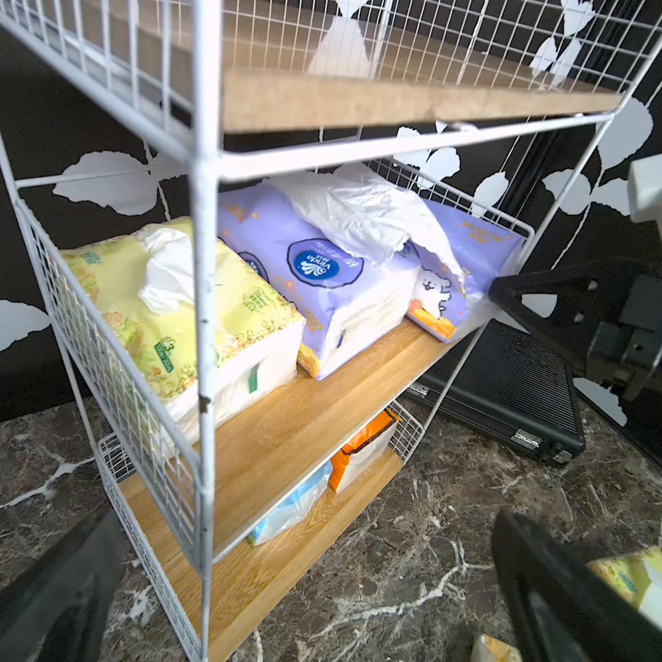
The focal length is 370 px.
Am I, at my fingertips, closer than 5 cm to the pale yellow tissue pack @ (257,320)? no
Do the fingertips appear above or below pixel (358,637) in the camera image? above
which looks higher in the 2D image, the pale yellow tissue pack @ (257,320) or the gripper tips the pale yellow tissue pack @ (257,320)
